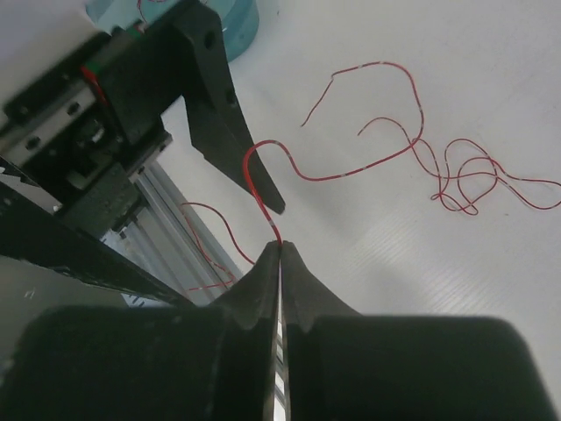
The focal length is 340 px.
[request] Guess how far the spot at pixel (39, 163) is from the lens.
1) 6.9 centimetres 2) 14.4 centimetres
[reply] 2
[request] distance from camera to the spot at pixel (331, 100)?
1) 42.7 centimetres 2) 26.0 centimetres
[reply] 1
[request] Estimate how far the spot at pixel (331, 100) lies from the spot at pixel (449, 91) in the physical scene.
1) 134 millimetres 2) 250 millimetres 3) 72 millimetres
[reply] 1
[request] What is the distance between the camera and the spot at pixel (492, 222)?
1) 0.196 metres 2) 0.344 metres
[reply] 2
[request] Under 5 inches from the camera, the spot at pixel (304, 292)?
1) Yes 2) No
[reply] 1
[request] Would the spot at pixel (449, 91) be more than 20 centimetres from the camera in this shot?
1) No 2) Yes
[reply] 2
